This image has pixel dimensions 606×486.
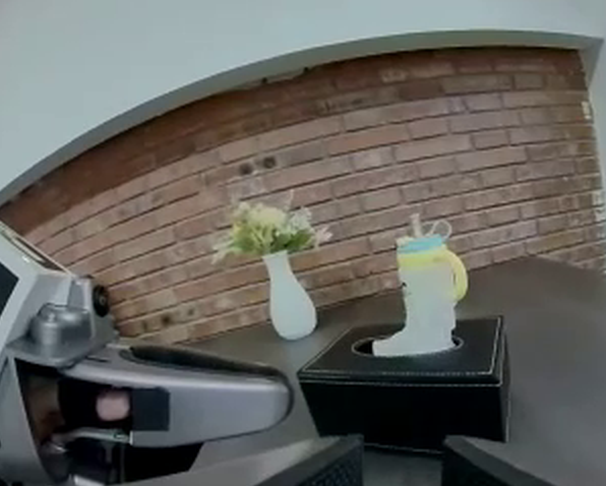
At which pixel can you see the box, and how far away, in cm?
[403,387], 23.5 cm

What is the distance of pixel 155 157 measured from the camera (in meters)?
0.95

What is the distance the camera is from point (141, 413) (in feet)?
0.41

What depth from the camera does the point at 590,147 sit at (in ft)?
2.36

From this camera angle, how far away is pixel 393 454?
0.26m

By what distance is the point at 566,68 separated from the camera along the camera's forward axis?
0.72 metres

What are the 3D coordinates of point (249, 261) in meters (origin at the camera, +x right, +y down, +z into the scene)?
(-0.157, 0.052, 0.928)

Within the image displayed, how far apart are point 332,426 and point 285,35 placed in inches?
33.22

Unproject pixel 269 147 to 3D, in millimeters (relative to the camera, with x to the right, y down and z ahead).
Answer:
(-100, -269, 896)

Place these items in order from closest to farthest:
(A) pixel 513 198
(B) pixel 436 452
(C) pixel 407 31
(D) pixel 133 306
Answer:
(B) pixel 436 452 < (C) pixel 407 31 < (A) pixel 513 198 < (D) pixel 133 306

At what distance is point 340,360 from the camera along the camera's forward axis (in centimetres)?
30.6

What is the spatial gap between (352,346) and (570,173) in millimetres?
958

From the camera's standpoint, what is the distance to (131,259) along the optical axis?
3.257 ft

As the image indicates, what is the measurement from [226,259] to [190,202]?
0.656 feet

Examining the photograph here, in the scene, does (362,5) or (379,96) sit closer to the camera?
(362,5)

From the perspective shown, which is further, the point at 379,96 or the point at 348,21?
the point at 379,96

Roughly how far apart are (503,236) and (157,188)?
106.1 cm

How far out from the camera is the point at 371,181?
85.6 centimetres
